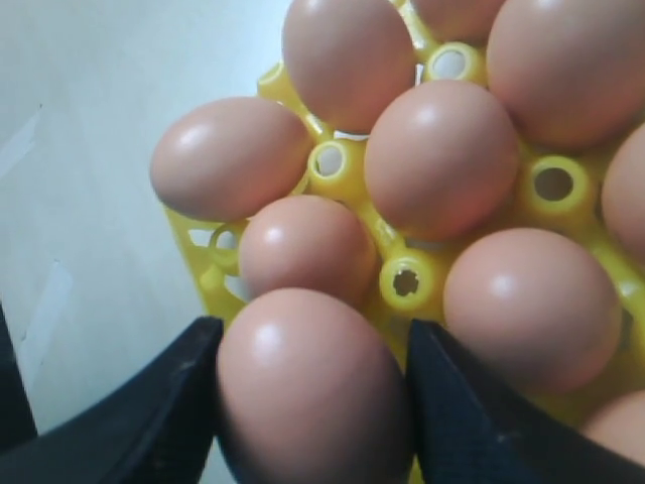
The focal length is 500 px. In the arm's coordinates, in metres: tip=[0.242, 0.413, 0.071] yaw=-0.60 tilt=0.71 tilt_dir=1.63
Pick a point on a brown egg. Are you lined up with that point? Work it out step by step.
Brown egg: pixel (311, 392)
Spot straight below the gripper: (318, 353)
Gap right in the image: about 0.012 m
Gap up in the image: about -0.005 m
Image right, in the arm's axes = (cos(yaw), sin(yaw)) = (cos(-0.60), sin(-0.60)) = (0.825, -0.565)
Image up, in the arm's axes = (-sin(yaw), cos(yaw)) = (0.565, 0.825)
Move = gap right * image right + gap up * image up = 0.012 * (0.825, -0.565) + (-0.005) * (0.565, 0.825) = (0.007, -0.011) m
Target = tip + move = (0.242, 0.413) + (0.007, -0.011) = (0.249, 0.402) m
Distance to move = sqrt(0.007^2 + (-0.011)^2) = 0.013 m
Lined up (within 0.02 m)? 0.013 < 0.02, so yes
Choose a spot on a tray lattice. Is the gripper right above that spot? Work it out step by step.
Tray lattice: pixel (408, 281)
Spot straight below the gripper: (318, 353)
Gap right in the image: about 0.012 m
Gap up in the image: about 0.019 m
Image right, in the arm's axes = (cos(yaw), sin(yaw)) = (cos(-0.60), sin(-0.60)) = (0.825, -0.565)
Image up, in the arm's axes = (-sin(yaw), cos(yaw)) = (0.565, 0.825)
Move = gap right * image right + gap up * image up = 0.012 * (0.825, -0.565) + 0.019 * (0.565, 0.825) = (0.021, 0.009) m
Target = tip + move = (0.242, 0.413) + (0.021, 0.009) = (0.263, 0.422) m
Distance to move = sqrt(0.021^2 + 0.009^2) = 0.023 m
Lined up (within 0.02 m)? 0.023 >= 0.02, so no
